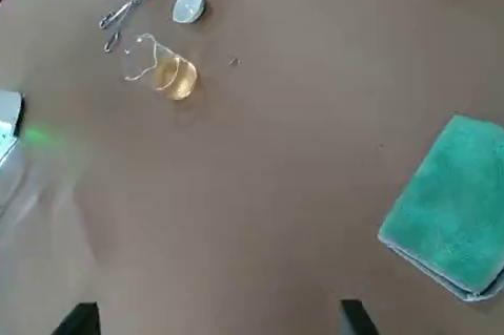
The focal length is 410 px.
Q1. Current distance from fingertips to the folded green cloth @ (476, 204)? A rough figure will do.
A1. Around 30 cm

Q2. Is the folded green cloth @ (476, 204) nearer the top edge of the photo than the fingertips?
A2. Yes

